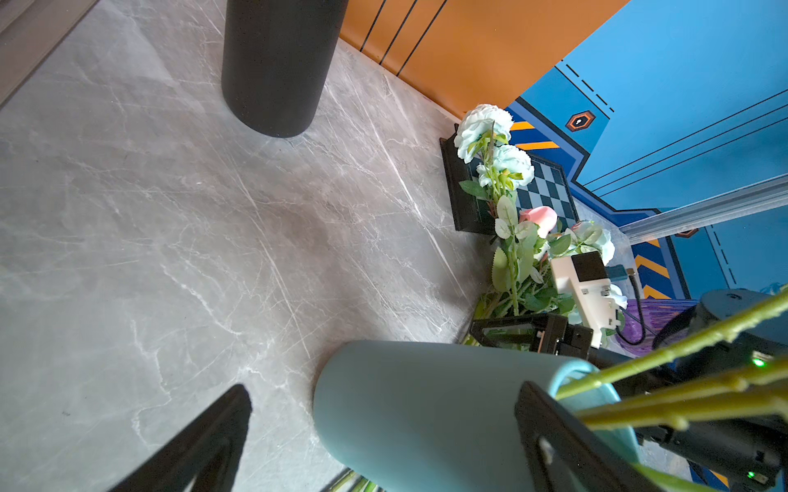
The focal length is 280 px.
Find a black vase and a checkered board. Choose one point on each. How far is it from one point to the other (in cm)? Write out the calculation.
Black vase: at (280, 35), depth ≈ 21.9 cm
Checkered board: at (546, 190), depth ≈ 52.9 cm
Gap in the image plane ≈ 39.6 cm
Depth gap = 52.9 − 21.9 = 31.0 cm
Straight-line distance = √(gap in the image plane² + depth gap²) = √(39.6² + 31.0²) = 50.3 cm
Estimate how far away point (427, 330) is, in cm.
34.3
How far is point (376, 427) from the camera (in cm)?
17.3
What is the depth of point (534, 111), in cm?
52.4
